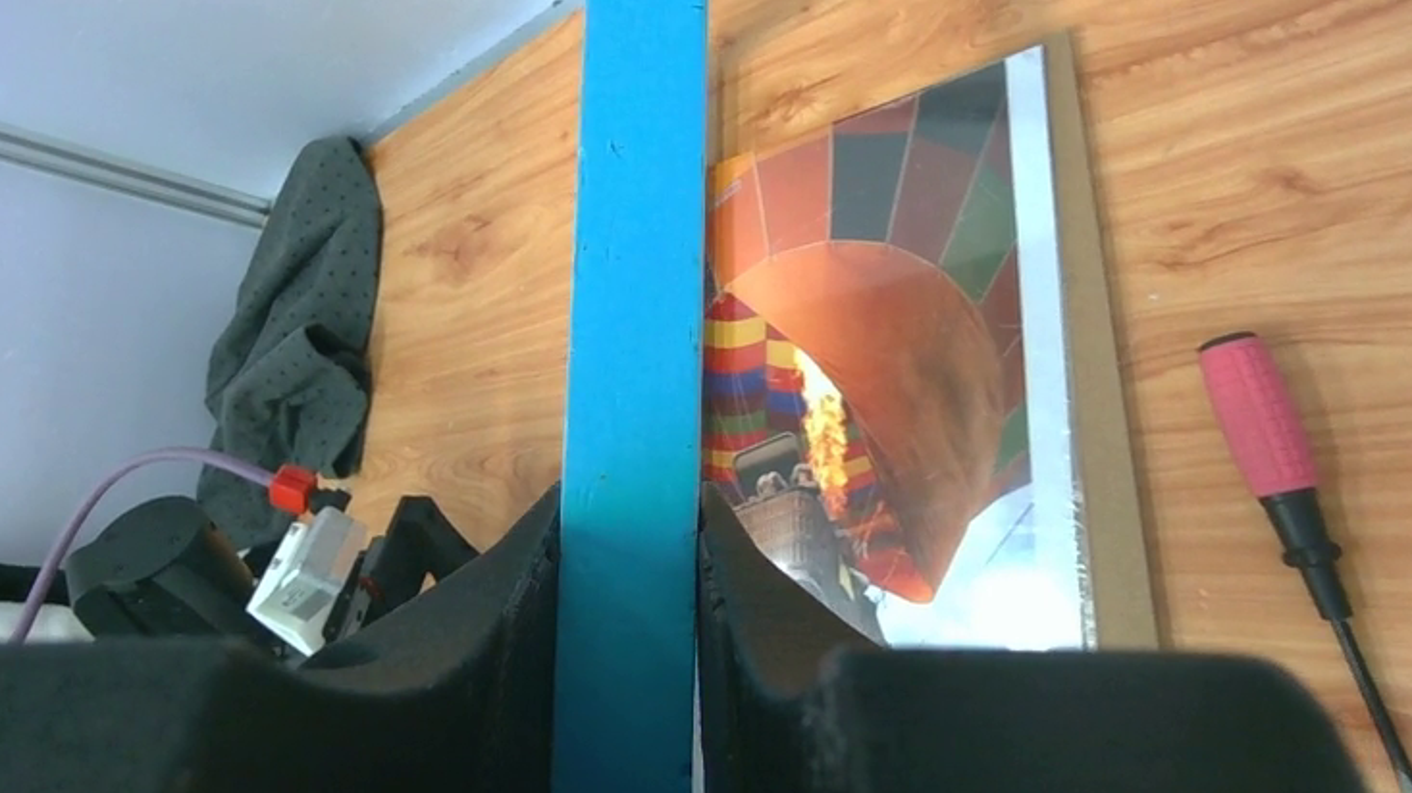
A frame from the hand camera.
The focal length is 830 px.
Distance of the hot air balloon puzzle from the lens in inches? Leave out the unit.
15.2

